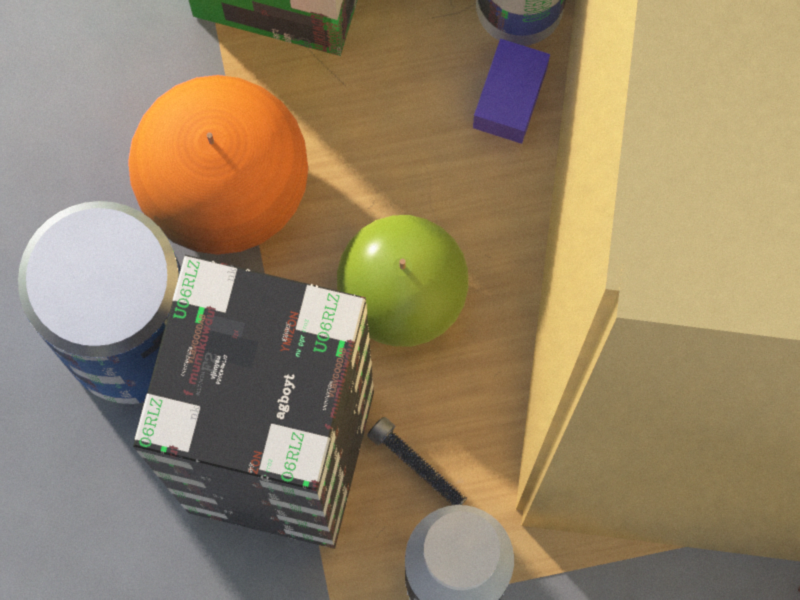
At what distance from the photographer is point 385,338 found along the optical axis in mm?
973

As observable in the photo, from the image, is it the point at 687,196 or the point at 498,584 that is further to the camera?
the point at 498,584

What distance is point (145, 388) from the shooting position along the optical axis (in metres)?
0.968

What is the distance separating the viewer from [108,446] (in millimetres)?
998

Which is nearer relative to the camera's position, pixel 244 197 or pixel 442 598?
pixel 442 598

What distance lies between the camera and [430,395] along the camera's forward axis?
100.2cm

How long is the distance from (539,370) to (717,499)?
116 mm

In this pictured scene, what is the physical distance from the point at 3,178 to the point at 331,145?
0.511 feet

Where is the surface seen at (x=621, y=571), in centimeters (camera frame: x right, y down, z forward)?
(10.1, 12.3, 98.5)

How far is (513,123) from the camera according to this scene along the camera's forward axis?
1.008 m

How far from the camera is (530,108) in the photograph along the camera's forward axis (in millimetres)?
1010

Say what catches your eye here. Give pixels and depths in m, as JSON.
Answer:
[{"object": "bottle", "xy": [458, 556], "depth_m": 0.851}, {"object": "can", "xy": [101, 295], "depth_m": 0.888}]

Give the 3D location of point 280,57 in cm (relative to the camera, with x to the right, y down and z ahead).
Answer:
(-5.7, -11.6, 103.7)

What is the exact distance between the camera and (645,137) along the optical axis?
1.806ft

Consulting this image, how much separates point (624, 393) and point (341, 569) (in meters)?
0.371

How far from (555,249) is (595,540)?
0.157 m

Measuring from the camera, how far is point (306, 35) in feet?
3.348

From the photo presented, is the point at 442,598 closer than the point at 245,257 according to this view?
Yes
